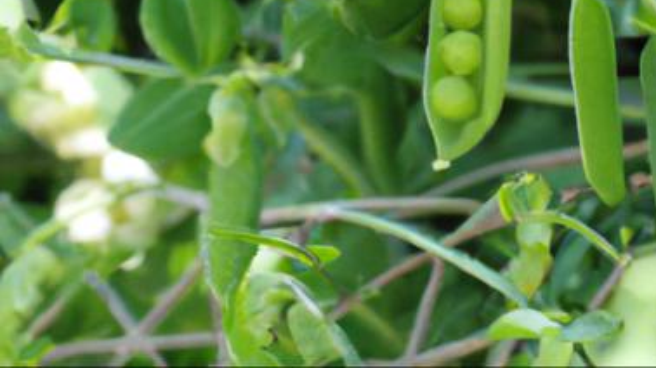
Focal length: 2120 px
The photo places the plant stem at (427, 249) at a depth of 40.6 cm.
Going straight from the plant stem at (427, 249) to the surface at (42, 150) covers 20.1 cm.
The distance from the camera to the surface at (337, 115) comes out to 52.0 cm.
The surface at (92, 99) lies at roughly 54.4 cm from the camera.
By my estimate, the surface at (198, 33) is 48.1 cm from the camera.
